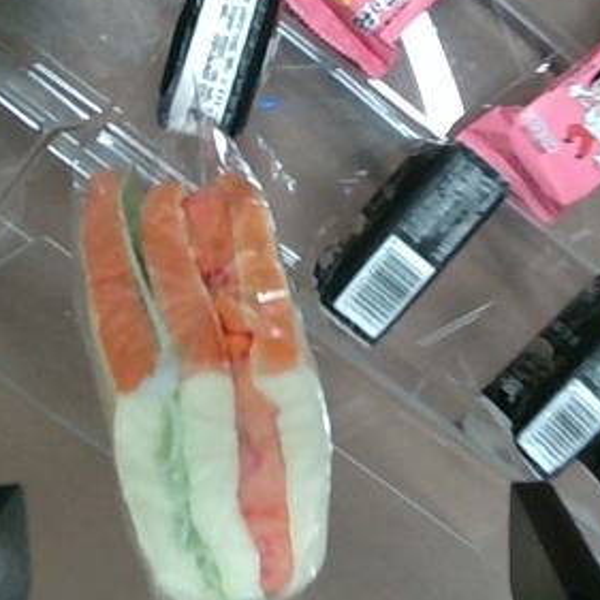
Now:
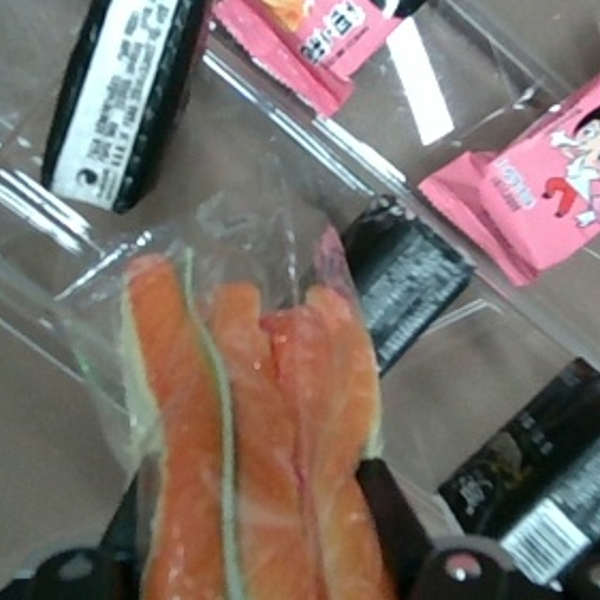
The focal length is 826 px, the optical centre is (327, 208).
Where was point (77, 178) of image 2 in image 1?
[187, 116]
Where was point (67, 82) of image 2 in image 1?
[176, 39]
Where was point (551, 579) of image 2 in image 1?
[582, 447]
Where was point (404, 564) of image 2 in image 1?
on the gripper
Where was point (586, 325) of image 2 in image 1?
out of view
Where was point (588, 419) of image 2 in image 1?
out of view
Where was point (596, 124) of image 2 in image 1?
out of view
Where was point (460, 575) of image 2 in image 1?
on the gripper
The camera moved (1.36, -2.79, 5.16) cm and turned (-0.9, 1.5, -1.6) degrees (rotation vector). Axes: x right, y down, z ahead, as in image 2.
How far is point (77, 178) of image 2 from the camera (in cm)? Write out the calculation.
Match in image 1: (187, 116)
Lens distortion: small
Without the rotation = (187, 116) rotated by (0.9, -1.5, 1.6) degrees = (167, 98)
Shift in x = 167 - 77 = 90 px
Pixels from centre = 167 - 327 = -160 px
Depth = (focal length * move right - pixels from centre * move ahead) / shift = (826 * 1.36 - (-160) * 5.16) / 90 = (1123.36 - (-825.6)) / 90 = 1948.96 / 90 = 21.7 cm
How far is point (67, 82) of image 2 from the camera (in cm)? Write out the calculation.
Match in image 1: (176, 39)
Lens distortion: small
Without the rotation = (176, 39) rotated by (0.9, -1.5, 1.6) degrees = (158, 20)
Shift in x = 158 - 67 = 91 px
Pixels from centre = 158 - 327 = -169 px
Depth = (focal length * move right - pixels from centre * move ahead) / shift = (826 * 1.36 - (-169) * 5.16) / 91 = (1123.36 - (-872.04)) / 91 = 1995.4 / 91 = 21.9 cm
